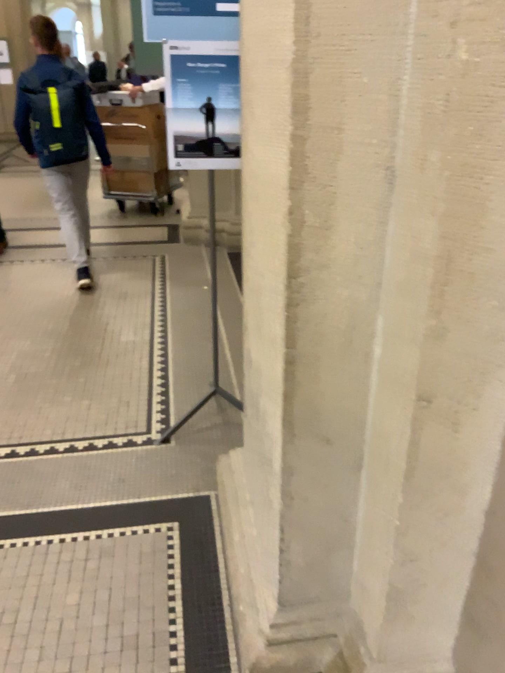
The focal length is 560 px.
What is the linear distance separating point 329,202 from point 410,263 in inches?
6.7

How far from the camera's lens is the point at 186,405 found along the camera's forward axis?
265 centimetres

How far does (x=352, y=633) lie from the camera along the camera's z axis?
4.33 feet

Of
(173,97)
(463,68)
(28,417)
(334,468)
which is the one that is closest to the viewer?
(463,68)

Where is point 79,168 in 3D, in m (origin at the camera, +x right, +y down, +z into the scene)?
(-1.21, -1.16, 3.92)

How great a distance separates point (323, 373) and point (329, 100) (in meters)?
0.49

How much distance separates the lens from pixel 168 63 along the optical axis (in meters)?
1.93

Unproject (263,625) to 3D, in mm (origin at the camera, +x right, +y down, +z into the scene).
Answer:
(23, 706, 1369)

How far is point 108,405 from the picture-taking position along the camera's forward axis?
267 centimetres

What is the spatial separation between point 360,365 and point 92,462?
1544mm

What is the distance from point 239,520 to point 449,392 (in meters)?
0.95

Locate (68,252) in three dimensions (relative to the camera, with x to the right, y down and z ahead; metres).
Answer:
(-1.36, -0.60, 4.15)

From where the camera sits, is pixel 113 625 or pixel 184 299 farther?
pixel 184 299

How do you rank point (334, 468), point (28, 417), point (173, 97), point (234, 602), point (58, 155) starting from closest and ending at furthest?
point (334, 468) → point (234, 602) → point (173, 97) → point (28, 417) → point (58, 155)

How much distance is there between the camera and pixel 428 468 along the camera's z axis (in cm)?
100

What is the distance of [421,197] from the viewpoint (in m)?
0.85

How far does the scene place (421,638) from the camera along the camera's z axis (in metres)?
1.20

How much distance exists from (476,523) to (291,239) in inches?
25.2

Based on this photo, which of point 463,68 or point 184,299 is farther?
point 184,299

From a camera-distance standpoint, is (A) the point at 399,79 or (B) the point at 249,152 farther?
(B) the point at 249,152

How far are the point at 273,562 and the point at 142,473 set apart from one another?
3.42 ft

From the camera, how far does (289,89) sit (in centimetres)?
89

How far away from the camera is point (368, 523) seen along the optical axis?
1.19m
